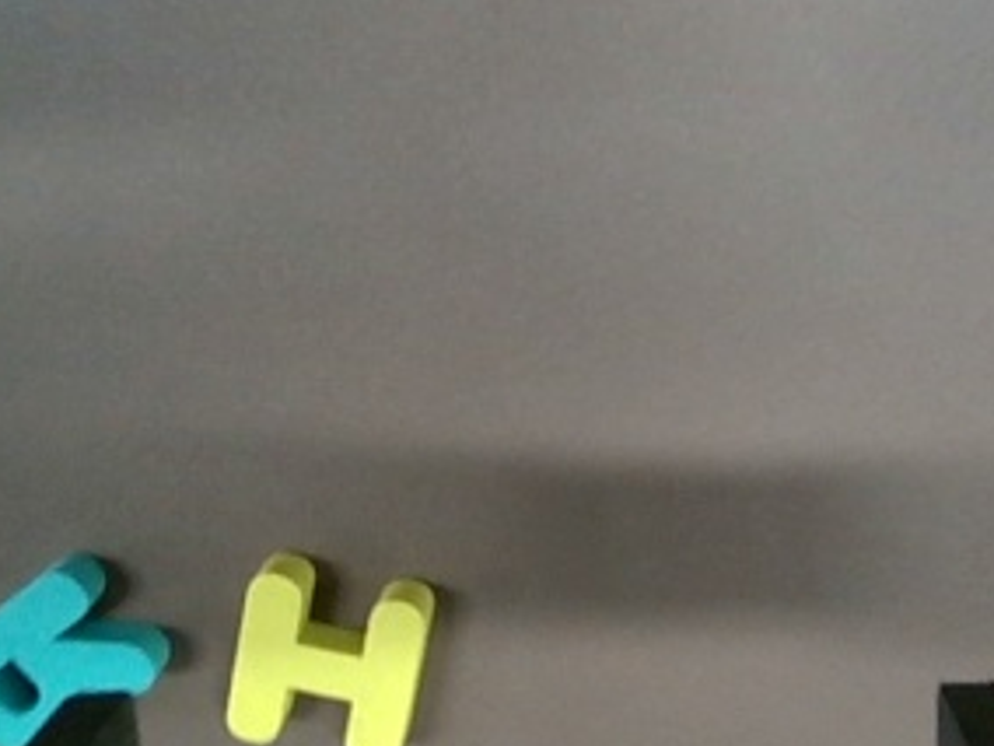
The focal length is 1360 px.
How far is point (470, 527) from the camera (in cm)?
22.3
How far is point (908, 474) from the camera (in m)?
0.218
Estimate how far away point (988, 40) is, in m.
0.202
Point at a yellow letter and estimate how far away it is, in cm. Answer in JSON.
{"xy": [292, 653], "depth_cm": 22.1}
